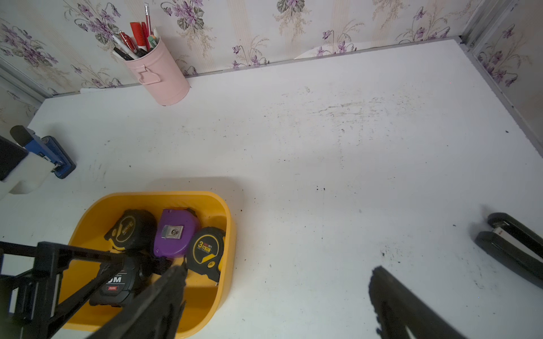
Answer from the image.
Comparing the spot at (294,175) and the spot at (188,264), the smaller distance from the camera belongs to the spot at (188,264).
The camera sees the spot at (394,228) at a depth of 289 millimetres.
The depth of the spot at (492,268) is 253 millimetres.
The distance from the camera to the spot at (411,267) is 265 millimetres.
